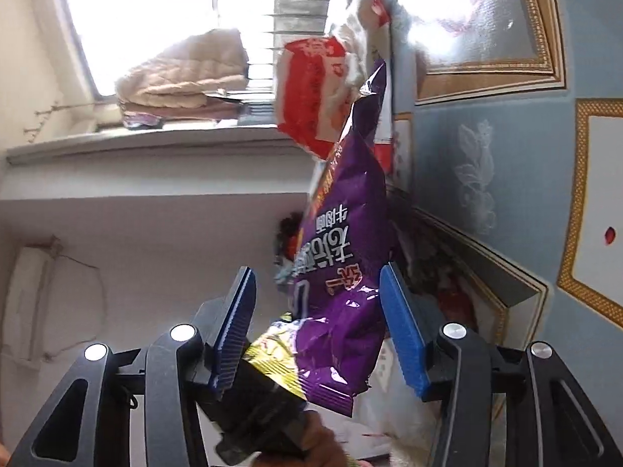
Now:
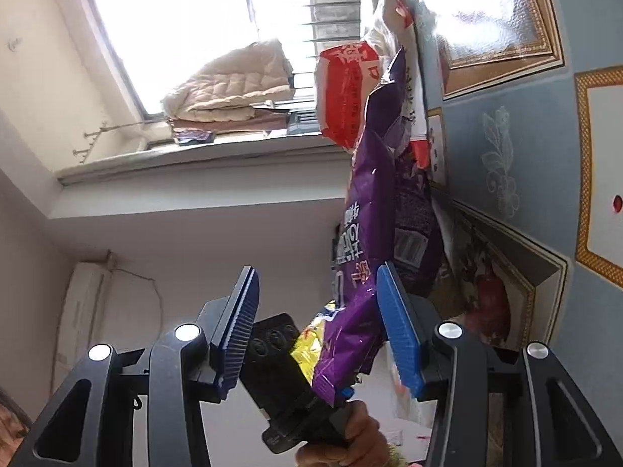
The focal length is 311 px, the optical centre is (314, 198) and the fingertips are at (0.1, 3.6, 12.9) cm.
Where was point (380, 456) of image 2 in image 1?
[338, 466]
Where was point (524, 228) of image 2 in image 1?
[499, 247]
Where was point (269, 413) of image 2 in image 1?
[221, 427]
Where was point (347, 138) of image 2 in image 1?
[303, 135]
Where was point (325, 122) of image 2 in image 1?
[282, 116]
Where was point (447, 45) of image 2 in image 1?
[426, 50]
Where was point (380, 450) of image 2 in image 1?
[338, 460]
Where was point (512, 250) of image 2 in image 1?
[483, 267]
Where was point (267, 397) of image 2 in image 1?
[220, 410]
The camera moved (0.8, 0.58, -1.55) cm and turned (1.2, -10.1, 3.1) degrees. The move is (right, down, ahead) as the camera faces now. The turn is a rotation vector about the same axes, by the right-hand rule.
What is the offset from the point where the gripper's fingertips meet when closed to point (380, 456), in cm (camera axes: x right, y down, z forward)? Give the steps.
Same point in image 1: (338, 466)
Lens distortion: too large to triangulate
Estimated depth ~ 20.6 cm
Right of the camera ~ 6.0 cm
Down from the camera ~ 23.6 cm
Offset = (right, down, depth) - fingertips = (6.0, 23.6, 20.6) - (0.1, 3.6, 12.9) = (5.9, 20.0, 7.7) cm
Between the fingers? no
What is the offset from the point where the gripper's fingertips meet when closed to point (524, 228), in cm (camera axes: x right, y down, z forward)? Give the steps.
Same point in image 1: (499, 247)
Lens distortion: too large to triangulate
Estimated depth ~ 12.2 cm
Right of the camera ~ 9.9 cm
Down from the camera ~ 1.4 cm
Offset = (right, down, depth) - fingertips = (9.9, 1.4, 12.2) - (0.1, 3.6, 12.9) = (9.8, -2.2, -0.7) cm
Between the fingers? no
